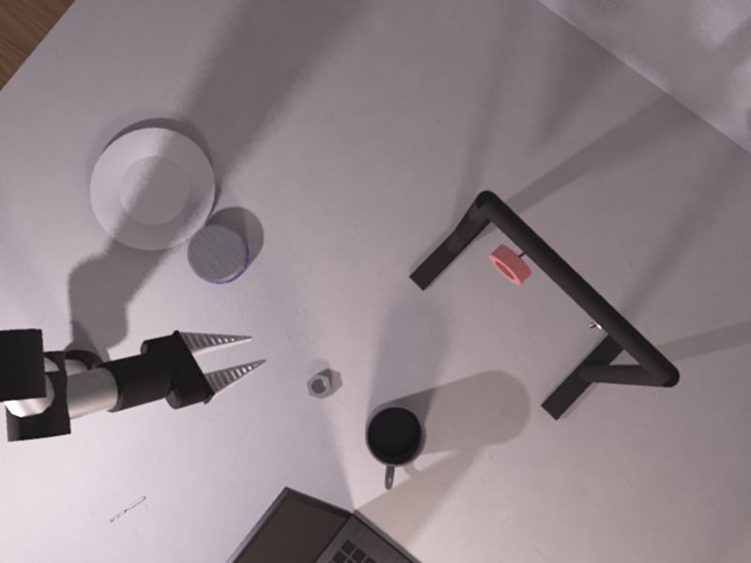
<question>So how far away from us is the nut located at x=313, y=391 in this picture? No need to be exact. Use a full sentence.</question>
<answer>The distance between the camera and the nut located at x=313, y=391 comes out to 47 in.</answer>
<question>Give an estimate of the distance between the can located at x=218, y=253 and the plate located at x=152, y=189. No need to be exact. Use a full sentence.</question>
<answer>The plate located at x=152, y=189 lies at a distance from the can located at x=218, y=253 of about 6 in.</answer>
<question>I'm wondering how far the point at x=569, y=375 is from the mug located at x=394, y=436. No need to be exact. Reply in plain English.</question>
<answer>Straight-line distance, the mug located at x=394, y=436 to the point at x=569, y=375: 11 in.</answer>
<question>Can you tell how far the plate located at x=152, y=189 is from the camera? No need to be exact. Use a full sentence.</question>
<answer>In this image, the depth of the plate located at x=152, y=189 is roughly 48 in.</answer>
<question>how far is the nut located at x=313, y=391 from the point at x=94, y=381 in real life
No need to be exact. Use a full sentence.</question>
<answer>The point at x=94, y=381 and the nut located at x=313, y=391 are 17 in apart.</answer>
<question>What's the length of the vector from the point at x=84, y=399 to the point at x=607, y=153? No need to be exact. Use a full sentence.</question>
<answer>As the crow flies, the point at x=84, y=399 to the point at x=607, y=153 is 33 in.</answer>
<question>Estimate depth: the mug located at x=394, y=436. No need to be exact. Use a full sentence.</question>
<answer>The mug located at x=394, y=436 is at a depth of 47 in.</answer>
